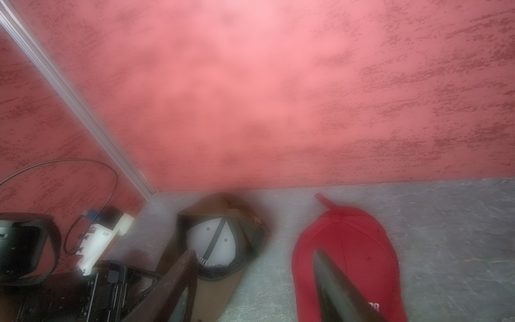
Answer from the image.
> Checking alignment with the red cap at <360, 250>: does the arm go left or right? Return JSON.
{"answer": "right"}
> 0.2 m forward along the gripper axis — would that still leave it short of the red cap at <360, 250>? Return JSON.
{"answer": false}
